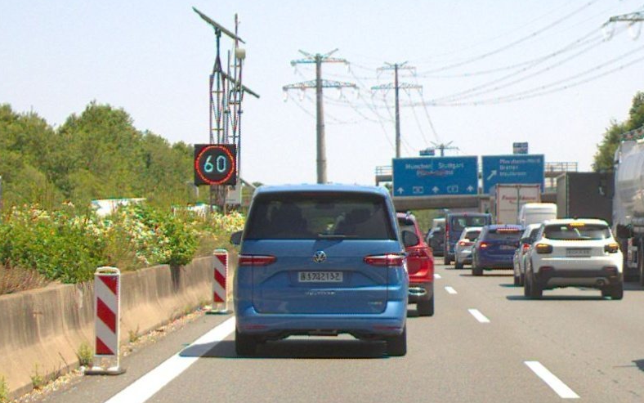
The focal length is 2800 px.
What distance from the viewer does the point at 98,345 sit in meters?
28.1

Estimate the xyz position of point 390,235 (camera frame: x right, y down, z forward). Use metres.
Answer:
(0.73, 0.36, 29.80)

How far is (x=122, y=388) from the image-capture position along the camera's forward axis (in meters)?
24.2

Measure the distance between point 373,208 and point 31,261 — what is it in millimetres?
3704

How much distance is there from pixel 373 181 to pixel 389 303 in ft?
4.76

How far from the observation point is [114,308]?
86.8 ft

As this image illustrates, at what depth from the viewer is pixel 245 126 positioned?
75.4m

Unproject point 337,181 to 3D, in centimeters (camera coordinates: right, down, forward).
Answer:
(17, -21, 3027)

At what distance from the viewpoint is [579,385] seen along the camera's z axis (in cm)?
2502

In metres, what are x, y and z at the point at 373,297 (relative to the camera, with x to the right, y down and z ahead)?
(0.56, 1.02, 29.74)

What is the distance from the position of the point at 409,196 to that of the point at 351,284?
116 cm

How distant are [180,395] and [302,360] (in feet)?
17.9

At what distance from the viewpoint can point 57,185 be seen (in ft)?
114

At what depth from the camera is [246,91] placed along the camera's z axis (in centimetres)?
7552

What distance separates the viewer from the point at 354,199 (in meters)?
30.0

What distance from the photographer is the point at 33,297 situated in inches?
960
